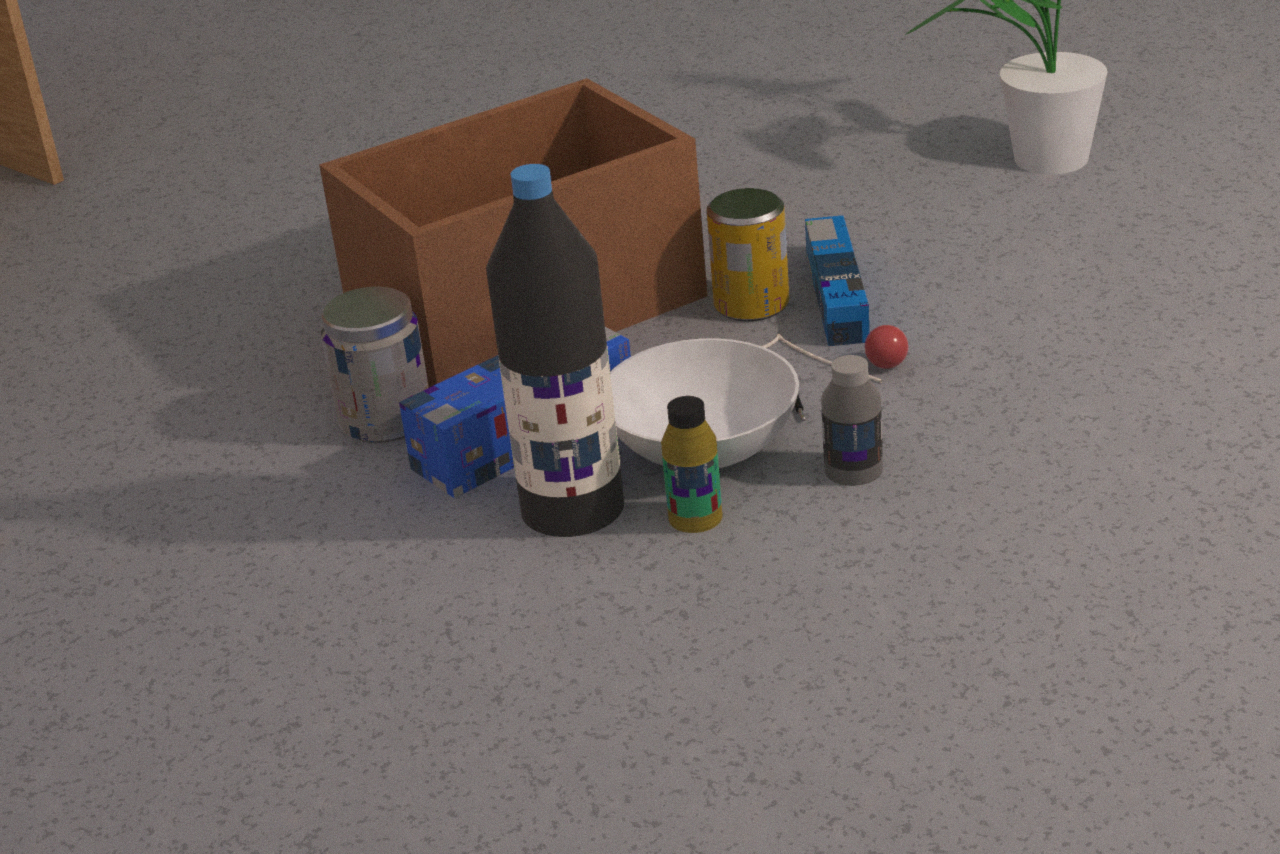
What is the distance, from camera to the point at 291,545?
1717 mm

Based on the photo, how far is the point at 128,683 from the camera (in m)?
1.578

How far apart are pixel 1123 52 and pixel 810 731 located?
1271mm

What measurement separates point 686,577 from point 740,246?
41.7 centimetres

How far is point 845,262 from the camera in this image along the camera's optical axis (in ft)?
6.455

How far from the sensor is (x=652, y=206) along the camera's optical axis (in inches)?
76.29

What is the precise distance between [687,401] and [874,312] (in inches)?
14.96

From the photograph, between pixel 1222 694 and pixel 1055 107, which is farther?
pixel 1055 107

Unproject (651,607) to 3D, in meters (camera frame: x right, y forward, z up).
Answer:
(0.009, 1.601, -0.141)

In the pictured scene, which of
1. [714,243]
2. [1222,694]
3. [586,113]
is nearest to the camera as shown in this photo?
[1222,694]

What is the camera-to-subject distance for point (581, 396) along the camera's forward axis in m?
1.627

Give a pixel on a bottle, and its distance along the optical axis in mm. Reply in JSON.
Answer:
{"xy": [691, 467], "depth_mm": 1647}

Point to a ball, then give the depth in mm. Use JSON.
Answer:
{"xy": [886, 346], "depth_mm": 1850}

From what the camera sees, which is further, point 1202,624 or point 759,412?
point 759,412

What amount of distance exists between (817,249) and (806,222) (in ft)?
0.198

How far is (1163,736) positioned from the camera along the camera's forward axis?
1.425m

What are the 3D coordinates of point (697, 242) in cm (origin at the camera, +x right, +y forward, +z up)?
(5.6, 198.6, 17.9)

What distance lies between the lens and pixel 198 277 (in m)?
2.154

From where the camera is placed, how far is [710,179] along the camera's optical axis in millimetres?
2247
